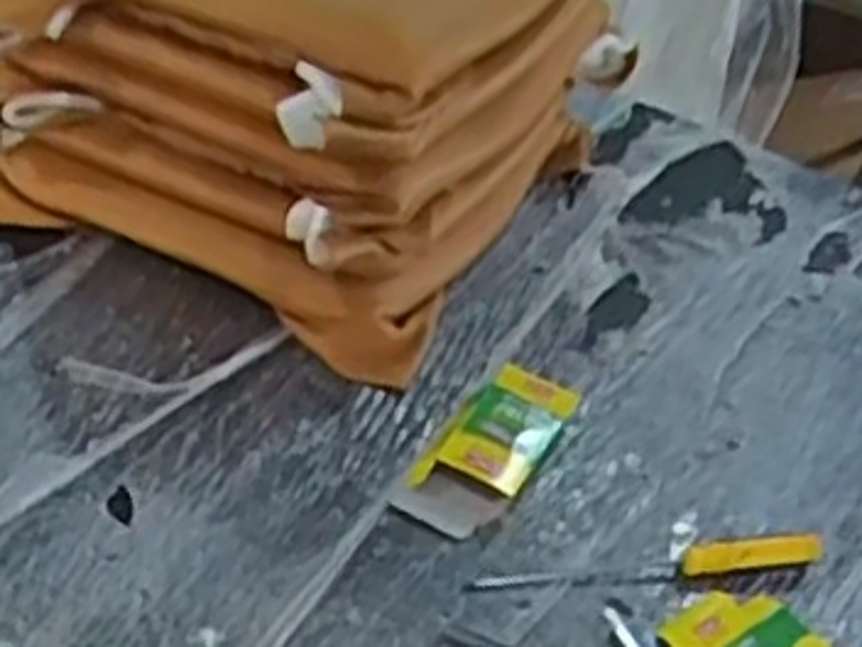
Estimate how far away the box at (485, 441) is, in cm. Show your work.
Edge pixels: (544, 377), (428, 529)
True span ≈ 16.4 cm
Span in the image = √((544 − 428)² + (529 − 377)²) = 191 px
Focal length ≈ 1460 px
Distance from the camera = focal length × true span / span in the image = 1460 × 16.4 / 191 = 125.4 cm
